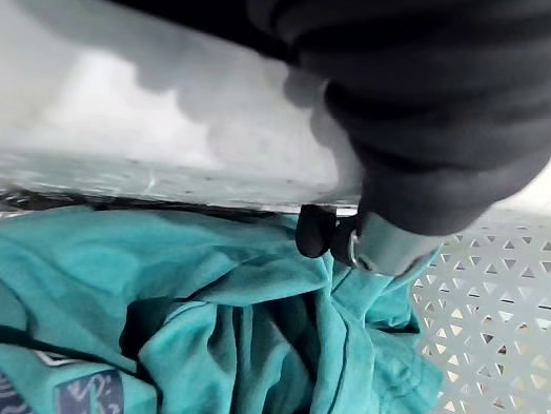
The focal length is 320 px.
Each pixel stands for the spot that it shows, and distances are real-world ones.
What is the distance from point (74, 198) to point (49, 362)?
0.189 ft

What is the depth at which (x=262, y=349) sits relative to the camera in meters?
0.14

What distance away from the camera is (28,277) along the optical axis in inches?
3.88

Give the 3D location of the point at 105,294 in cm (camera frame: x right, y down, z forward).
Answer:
(-6.0, 3.1, 11.0)

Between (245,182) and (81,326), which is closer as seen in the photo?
(245,182)

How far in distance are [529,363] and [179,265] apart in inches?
8.19

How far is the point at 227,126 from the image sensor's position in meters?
0.06

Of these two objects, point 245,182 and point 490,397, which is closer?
point 245,182

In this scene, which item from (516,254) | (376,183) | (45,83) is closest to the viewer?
(45,83)

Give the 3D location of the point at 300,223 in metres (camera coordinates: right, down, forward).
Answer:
(0.010, 0.007, 0.130)

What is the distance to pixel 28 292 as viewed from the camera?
0.323ft

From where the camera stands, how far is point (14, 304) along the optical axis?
0.10 meters

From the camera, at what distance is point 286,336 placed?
0.483 ft

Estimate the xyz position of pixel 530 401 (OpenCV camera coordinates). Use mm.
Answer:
(144, 110, 179)

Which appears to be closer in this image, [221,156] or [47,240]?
[221,156]

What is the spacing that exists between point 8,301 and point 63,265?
0.02 meters

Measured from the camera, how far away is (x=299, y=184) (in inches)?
3.05

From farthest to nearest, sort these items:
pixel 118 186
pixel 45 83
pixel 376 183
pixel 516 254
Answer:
1. pixel 516 254
2. pixel 118 186
3. pixel 376 183
4. pixel 45 83

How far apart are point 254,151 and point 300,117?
0.01m

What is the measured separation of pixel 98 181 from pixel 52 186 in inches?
1.05

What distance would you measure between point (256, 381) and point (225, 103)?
0.12 m

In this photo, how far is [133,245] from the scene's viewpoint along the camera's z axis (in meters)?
0.11

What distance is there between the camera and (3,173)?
0.08m
